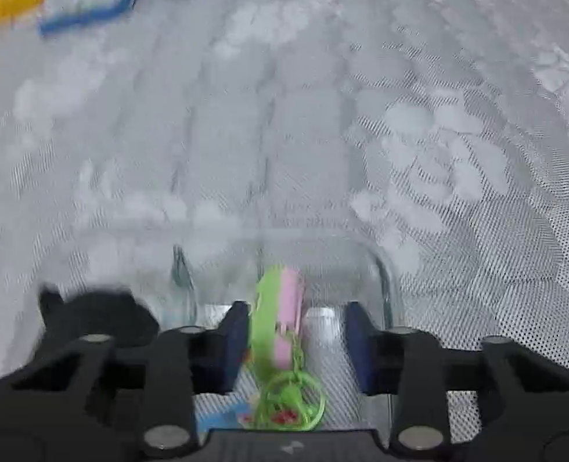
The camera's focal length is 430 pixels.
the surface at <111, 181> distance from viewpoint: 32.3 centimetres.
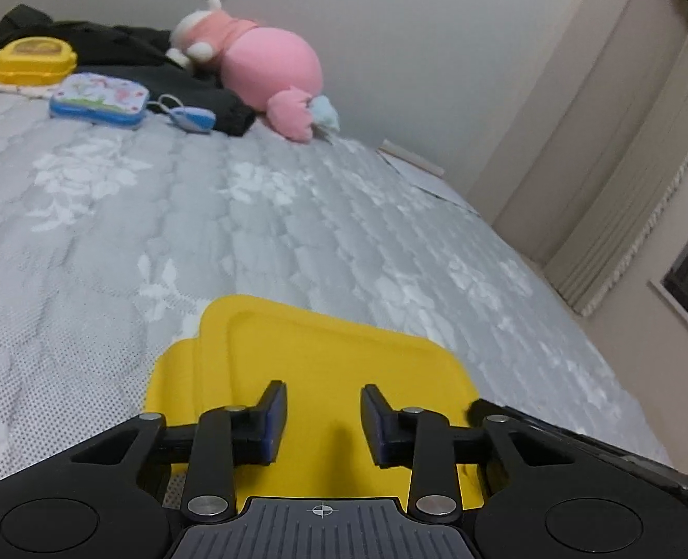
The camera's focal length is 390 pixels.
the surface at <447, 169> distance from viewpoint: 135.5 centimetres.
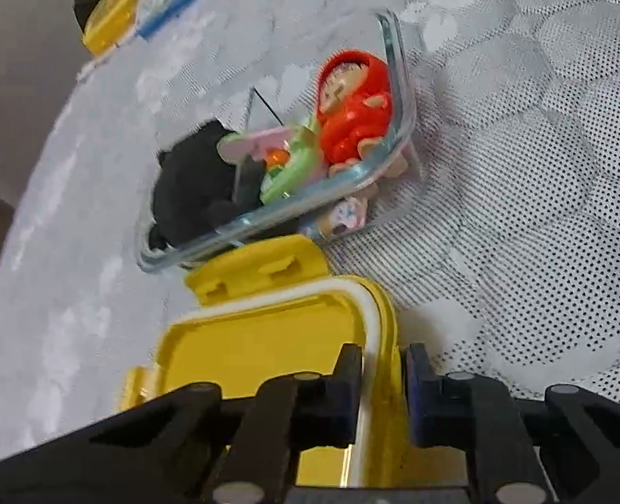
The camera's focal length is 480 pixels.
the surface at <299, 120> distance from viewpoint: 34.3 centimetres.
